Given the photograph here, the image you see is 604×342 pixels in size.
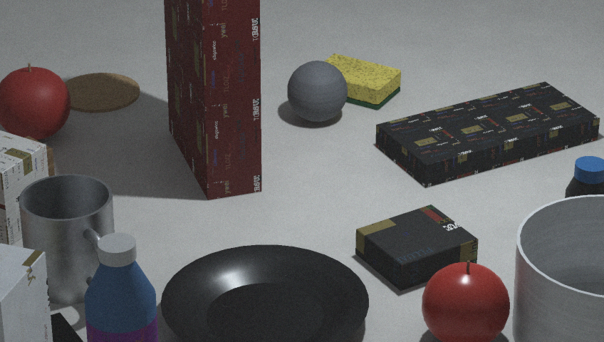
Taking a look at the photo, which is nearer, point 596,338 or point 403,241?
point 596,338

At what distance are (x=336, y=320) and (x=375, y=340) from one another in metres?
0.039

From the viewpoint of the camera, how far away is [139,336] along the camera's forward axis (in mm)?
1292

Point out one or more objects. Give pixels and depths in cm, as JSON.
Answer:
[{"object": "ball", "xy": [317, 90], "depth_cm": 176.2}, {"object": "box", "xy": [486, 133], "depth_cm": 172.2}]

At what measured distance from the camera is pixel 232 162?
164.2 centimetres

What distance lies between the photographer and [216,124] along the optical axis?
5.299 ft

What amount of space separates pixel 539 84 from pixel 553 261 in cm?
37.4

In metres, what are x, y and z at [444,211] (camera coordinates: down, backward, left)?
(0.041, -1.637, -0.142)

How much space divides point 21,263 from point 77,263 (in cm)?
29.3

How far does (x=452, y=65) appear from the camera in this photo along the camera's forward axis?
192.8cm

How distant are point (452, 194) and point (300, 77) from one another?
22.4cm

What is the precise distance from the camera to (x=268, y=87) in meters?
1.876

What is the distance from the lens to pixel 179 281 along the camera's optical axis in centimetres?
149.1

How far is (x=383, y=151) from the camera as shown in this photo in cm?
173.9

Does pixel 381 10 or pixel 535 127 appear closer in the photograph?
pixel 535 127

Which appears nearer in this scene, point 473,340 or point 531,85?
point 473,340

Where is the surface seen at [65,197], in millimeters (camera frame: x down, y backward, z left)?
(24, -1529, 222)

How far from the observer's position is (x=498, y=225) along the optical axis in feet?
5.296
